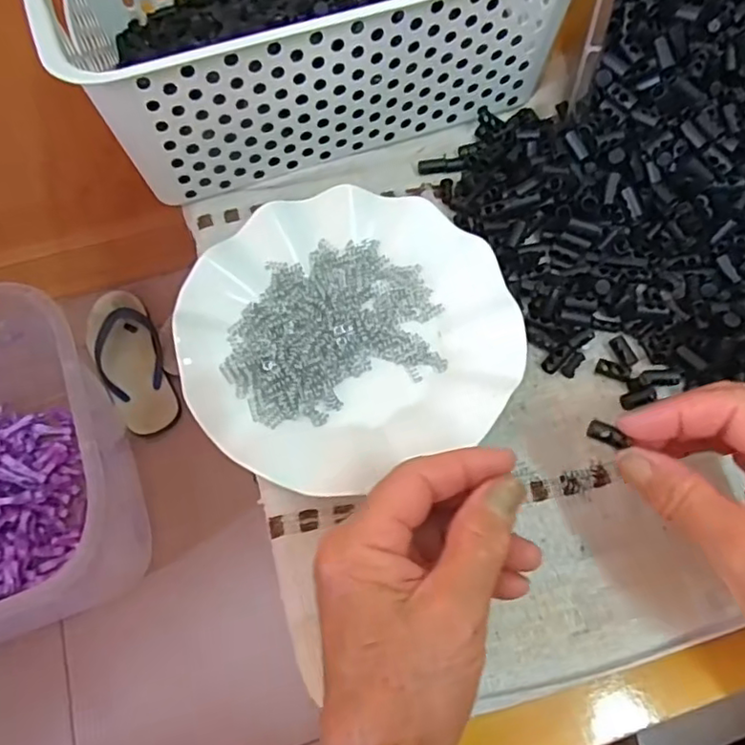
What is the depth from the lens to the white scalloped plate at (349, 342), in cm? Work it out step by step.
Edge pixels: (173, 339), (525, 339)
Physical size across the view: about 19.9 cm
Size in pixels = 525 - 173 = 352 px
Focal length: about 610 px
Distance from the camera = focal length * physical size / size in pixels = 610 * 19.9 / 352 = 34.5 cm
